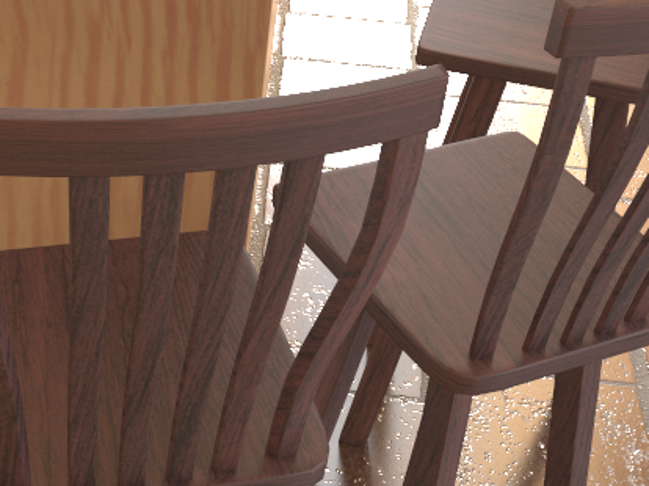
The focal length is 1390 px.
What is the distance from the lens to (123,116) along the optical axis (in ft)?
3.30

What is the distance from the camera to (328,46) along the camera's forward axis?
156 inches

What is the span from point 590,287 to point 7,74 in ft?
3.02

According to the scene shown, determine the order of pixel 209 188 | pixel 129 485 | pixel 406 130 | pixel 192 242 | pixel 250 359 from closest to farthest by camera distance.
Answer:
1. pixel 406 130
2. pixel 250 359
3. pixel 129 485
4. pixel 192 242
5. pixel 209 188

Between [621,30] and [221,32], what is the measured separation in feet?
2.65

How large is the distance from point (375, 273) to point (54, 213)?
3.37ft

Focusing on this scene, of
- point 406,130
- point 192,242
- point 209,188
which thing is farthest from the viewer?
point 209,188

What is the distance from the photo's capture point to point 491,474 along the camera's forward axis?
265cm

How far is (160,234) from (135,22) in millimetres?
923

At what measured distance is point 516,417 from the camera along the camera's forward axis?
9.15 ft

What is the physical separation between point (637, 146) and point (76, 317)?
0.57 meters

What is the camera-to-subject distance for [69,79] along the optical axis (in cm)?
200

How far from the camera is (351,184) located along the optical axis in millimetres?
1827

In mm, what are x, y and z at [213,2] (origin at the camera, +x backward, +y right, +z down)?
(-1928, -153, -330)

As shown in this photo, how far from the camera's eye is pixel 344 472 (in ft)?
8.54

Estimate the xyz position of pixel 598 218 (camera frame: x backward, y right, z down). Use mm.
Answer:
(-1443, 273, -23)

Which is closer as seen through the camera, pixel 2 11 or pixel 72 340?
pixel 72 340

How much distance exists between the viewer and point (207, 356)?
4.00ft

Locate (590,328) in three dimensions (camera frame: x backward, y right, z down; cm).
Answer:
(-164, 30, 10)

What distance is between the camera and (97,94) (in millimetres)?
2015

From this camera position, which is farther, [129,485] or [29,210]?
[29,210]

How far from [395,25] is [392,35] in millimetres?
62

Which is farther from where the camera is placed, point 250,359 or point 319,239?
point 319,239
